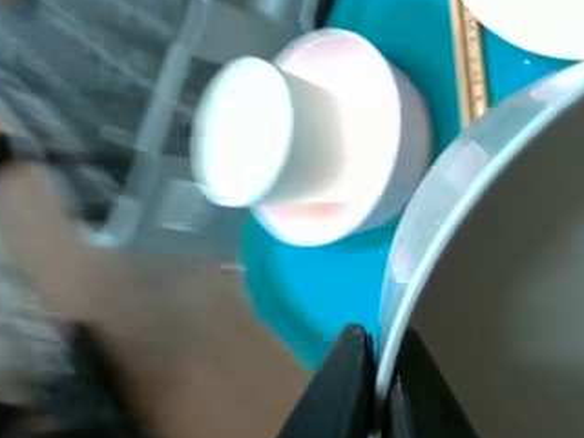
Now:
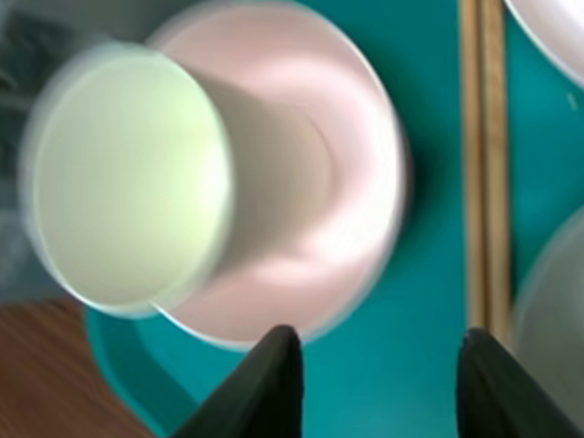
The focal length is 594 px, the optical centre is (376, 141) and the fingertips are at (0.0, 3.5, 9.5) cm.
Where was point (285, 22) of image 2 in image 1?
[334, 40]
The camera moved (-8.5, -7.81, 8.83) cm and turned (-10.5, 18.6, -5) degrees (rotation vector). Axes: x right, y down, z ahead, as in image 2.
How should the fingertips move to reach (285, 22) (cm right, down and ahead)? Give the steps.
In image 1: (334, 40)
Lens distortion: small
Without the rotation = (334, 40) rotated by (10.5, -18.6, 5) degrees = (136, -104)
Parallax in x = 136 − 285 = -149 px
Pixels from centre = 136 − 376 = -240 px
Depth = (focal length × move right − pixels from centre × move ahead) / parallax = (594 × (-8.5) − (-240) × 8.83) / (-149) = (-5049 − (-2119.2)) / (-149) = -2929.8 / (-149) = 19.7 cm
Right of the camera = (x − centre x) × depth / focal length = (285 − 376) × 19.7 / 594 = -3.0 cm
Down from the camera = (y − centre y) × depth / focal length = (22 − 141) × 19.7 / 594 = -3.9 cm
Offset = (right, down, depth) − fingertips = (-3.0, -3.9, 19.7) − (0.0, 3.5, 9.5) = (-3.0, -7.4, 10.2) cm
Is that point where the fingertips would close? no
